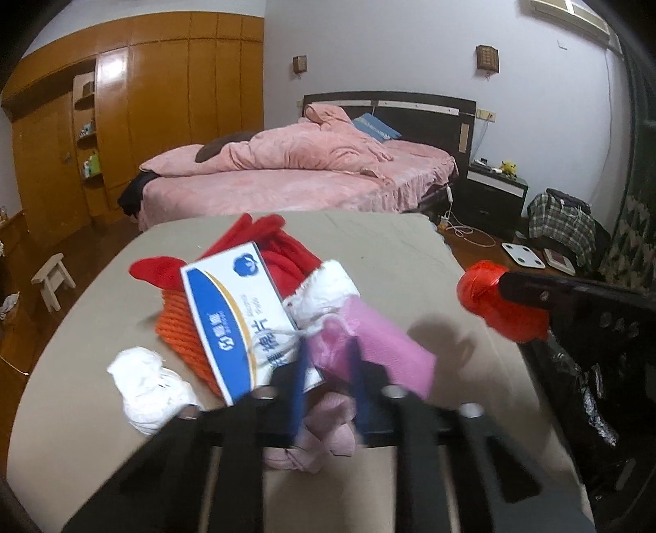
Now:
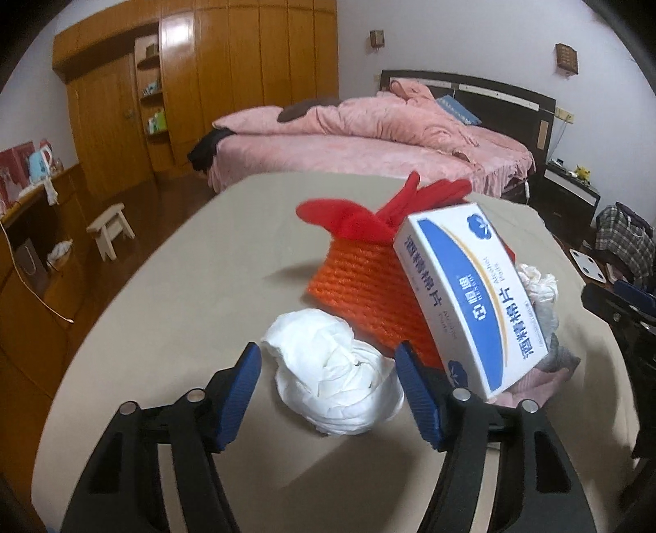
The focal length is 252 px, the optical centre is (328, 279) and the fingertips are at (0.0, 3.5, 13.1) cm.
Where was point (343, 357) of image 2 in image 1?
[151, 381]
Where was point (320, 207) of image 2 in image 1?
[141, 265]
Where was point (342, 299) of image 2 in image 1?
[173, 337]
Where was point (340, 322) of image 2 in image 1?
[155, 356]
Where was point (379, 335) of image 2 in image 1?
[191, 364]
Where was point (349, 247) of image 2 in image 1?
[170, 295]
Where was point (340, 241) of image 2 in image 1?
[165, 291]
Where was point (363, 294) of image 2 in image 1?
[184, 332]
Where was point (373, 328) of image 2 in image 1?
[189, 358]
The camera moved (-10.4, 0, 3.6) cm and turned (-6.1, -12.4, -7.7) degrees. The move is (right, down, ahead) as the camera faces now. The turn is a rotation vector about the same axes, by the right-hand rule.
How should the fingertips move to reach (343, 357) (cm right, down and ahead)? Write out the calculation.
Same point in image 1: (151, 381)
Lens distortion: too large to triangulate
Depth by eye ≈ 12.3 cm
Right of the camera = (x - centre x) * depth / focal length = (343 - 328) * 12.3 / 252 = 0.7 cm
Down from the camera = (y - centre y) * depth / focal length = (357 - 279) * 12.3 / 252 = 3.8 cm
From the fingertips = (right, down, depth) - fingertips = (0.7, 3.8, 12.3) - (0.0, 3.5, 13.1) = (0.7, 0.3, -0.8) cm
Is that point where the fingertips would close? yes
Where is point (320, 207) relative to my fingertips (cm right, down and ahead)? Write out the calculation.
Same point in image 1: (141, 265)
Lens distortion: too large to triangulate
Depth by eye ≈ 15.9 cm
Right of the camera ≈ -0.5 cm
Down from the camera ≈ -4.7 cm
From the fingertips = (right, down, depth) - fingertips = (-0.5, -4.7, 15.9) - (0.0, 3.5, 13.1) = (-0.5, -8.2, 2.8) cm
Is that point where the fingertips would close? no
